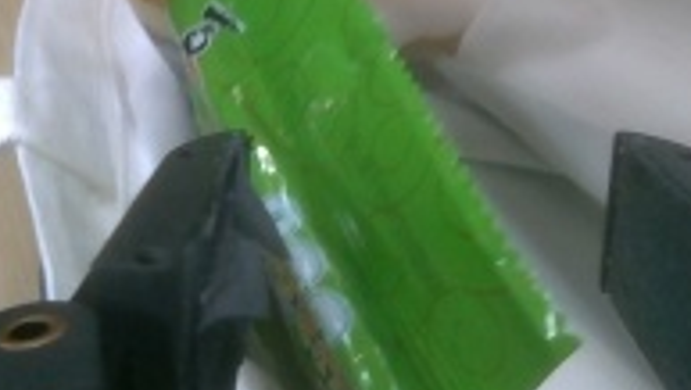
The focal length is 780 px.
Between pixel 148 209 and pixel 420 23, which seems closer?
pixel 148 209

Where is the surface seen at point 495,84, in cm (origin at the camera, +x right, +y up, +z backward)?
(5.7, 4.2, -29.1)

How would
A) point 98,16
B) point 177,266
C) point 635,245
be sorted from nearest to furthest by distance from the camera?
point 177,266, point 635,245, point 98,16

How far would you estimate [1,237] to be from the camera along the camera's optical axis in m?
0.293

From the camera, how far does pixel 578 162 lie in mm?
264

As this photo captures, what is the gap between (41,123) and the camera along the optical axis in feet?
0.593

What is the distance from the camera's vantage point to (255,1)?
140 millimetres

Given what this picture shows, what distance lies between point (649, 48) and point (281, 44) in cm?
18.2

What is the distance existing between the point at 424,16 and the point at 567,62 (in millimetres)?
56

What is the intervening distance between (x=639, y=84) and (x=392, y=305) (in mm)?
201

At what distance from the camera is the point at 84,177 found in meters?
0.185

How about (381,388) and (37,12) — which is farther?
(37,12)

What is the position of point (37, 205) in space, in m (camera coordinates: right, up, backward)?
(-0.063, -0.002, -0.161)

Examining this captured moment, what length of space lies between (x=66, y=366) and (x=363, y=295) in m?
0.051

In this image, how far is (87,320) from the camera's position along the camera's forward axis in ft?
0.224

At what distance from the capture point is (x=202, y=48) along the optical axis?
0.482 feet

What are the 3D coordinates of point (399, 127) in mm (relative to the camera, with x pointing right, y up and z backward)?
(8, 10, -109)

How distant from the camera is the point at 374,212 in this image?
10.9 centimetres

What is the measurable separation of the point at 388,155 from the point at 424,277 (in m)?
0.018

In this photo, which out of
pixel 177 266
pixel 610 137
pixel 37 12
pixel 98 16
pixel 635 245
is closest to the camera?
pixel 177 266

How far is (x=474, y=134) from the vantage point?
0.282 m

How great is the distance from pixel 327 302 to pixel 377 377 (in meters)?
0.013

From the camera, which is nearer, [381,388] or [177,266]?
[177,266]
